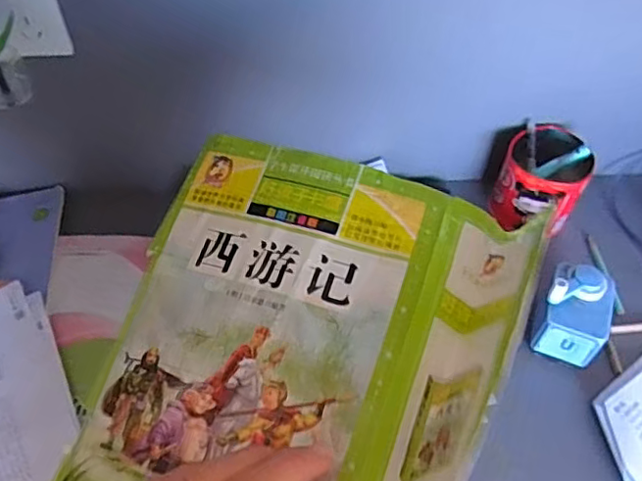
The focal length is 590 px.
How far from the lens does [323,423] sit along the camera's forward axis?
0.283 metres

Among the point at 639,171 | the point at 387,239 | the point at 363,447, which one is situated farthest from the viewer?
the point at 639,171

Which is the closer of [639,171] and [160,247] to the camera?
[160,247]

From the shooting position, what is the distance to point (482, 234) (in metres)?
0.347

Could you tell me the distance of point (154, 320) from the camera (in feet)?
1.065

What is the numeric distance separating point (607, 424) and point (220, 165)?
1.403 feet

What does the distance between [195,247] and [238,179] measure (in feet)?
0.166

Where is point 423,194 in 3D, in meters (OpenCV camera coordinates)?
(0.059, -0.027, 0.347)

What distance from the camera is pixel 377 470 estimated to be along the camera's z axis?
0.270 meters

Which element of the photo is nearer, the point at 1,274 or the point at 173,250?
the point at 173,250

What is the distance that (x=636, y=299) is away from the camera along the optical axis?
0.655 m

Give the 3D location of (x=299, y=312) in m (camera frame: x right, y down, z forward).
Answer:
(-0.012, 0.038, 0.315)

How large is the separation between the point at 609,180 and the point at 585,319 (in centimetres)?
25.9

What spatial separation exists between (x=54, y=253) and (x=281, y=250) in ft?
1.313

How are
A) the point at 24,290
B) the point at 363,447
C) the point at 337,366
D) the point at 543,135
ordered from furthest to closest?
1. the point at 543,135
2. the point at 24,290
3. the point at 337,366
4. the point at 363,447

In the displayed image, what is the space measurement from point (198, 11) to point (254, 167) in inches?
21.00

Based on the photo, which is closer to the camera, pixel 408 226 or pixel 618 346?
pixel 408 226

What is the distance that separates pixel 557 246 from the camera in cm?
70.9

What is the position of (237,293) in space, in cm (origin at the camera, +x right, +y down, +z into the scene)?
(-4.6, 2.9, 32.3)

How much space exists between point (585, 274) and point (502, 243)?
0.919 feet

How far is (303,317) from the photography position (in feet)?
1.028

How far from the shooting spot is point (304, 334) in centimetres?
30.9

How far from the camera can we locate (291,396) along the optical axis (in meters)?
0.294
